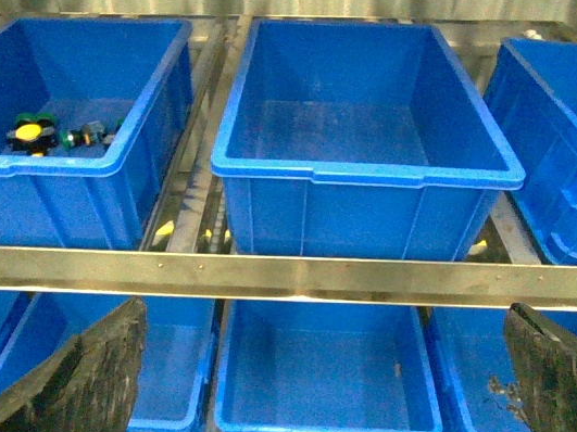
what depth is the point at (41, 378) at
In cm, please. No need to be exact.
7 cm.
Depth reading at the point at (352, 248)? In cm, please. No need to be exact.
56 cm.
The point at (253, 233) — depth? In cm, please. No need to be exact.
55 cm.
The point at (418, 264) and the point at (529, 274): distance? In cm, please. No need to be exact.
13 cm.
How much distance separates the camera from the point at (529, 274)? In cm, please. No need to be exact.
51 cm.
